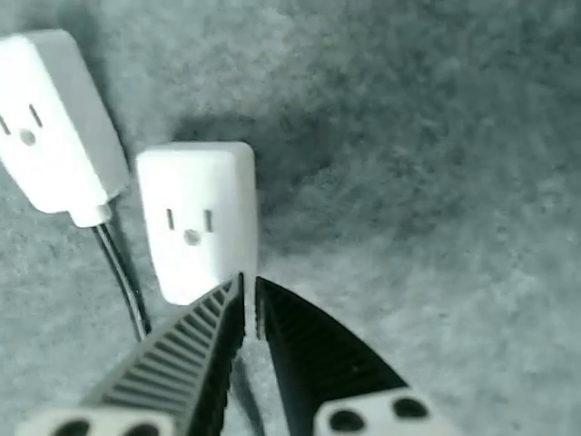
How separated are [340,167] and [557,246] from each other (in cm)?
8.1

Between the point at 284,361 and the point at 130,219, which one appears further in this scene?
the point at 130,219

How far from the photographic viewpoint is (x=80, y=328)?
200 mm

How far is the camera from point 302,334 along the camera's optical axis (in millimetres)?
100

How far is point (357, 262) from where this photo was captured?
15.7 cm

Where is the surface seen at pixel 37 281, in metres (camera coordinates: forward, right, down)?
(0.192, -0.113, 0.031)

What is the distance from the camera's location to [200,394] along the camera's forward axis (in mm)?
82

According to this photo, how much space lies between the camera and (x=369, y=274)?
158 millimetres

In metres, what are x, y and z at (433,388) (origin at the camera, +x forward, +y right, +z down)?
(0.174, 0.064, 0.073)

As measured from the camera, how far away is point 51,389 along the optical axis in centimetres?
21.7

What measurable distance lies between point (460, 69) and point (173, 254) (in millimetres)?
112

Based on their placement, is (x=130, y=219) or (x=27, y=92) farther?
(x=130, y=219)

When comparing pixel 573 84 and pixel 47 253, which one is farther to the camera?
pixel 47 253

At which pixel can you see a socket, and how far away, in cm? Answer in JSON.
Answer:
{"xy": [198, 218], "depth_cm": 13.8}

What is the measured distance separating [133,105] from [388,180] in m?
0.094

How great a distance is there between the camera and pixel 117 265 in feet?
0.585

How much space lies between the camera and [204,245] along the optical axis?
0.141m

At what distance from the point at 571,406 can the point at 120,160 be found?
8.23 inches
